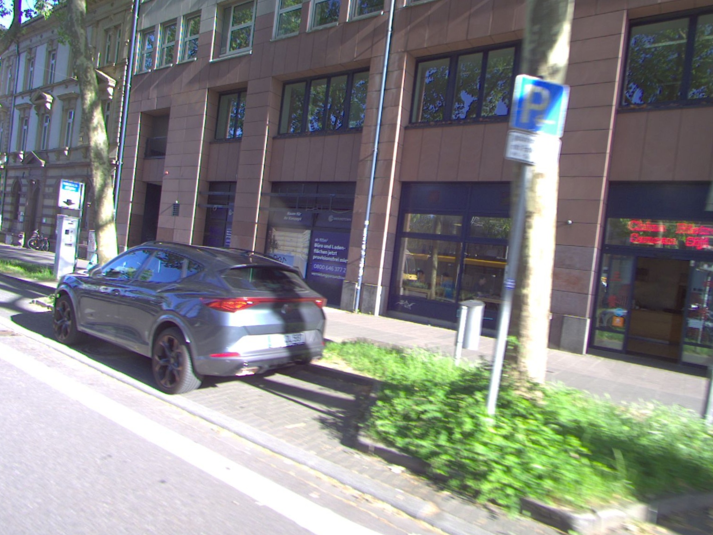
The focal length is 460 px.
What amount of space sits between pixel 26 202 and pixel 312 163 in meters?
23.2

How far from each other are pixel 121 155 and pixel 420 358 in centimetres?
2091

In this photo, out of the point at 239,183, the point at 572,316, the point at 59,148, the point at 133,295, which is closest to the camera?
the point at 133,295

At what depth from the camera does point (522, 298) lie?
4.17m

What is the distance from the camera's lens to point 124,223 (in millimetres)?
22198

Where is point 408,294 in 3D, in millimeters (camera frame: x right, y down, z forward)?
(1576, 785, 13689)

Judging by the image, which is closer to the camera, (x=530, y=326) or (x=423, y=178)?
(x=530, y=326)

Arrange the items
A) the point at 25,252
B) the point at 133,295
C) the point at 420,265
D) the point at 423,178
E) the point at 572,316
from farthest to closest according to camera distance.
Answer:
the point at 25,252, the point at 420,265, the point at 423,178, the point at 572,316, the point at 133,295

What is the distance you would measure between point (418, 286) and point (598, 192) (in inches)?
236

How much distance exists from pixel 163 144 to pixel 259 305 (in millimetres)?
21719

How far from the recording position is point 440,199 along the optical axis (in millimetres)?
12864

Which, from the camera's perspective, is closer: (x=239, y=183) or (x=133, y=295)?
(x=133, y=295)

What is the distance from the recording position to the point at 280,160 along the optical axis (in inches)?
655

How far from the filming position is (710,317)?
8941 millimetres

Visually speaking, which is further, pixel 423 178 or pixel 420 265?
pixel 420 265

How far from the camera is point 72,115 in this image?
86.7ft

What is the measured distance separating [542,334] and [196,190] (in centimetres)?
1719

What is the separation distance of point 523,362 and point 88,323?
17.4 feet

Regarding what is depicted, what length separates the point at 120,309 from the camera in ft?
18.3

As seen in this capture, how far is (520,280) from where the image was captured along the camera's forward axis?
418cm

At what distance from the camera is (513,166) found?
416 centimetres

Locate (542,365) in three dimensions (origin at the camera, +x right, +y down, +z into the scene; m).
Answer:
(1.77, 0.90, 4.28)

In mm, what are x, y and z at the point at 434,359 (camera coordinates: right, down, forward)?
(1118, 1273, 6493)
